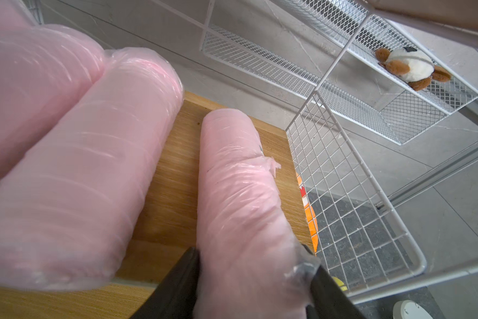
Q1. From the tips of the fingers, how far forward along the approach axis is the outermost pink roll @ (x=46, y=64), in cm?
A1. 5.1 centimeters or so.

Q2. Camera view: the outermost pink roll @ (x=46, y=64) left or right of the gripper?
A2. Pretty sure it's left.

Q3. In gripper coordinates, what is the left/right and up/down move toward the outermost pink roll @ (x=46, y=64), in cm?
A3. Go 11.4 centimeters left and 8.4 centimeters up.

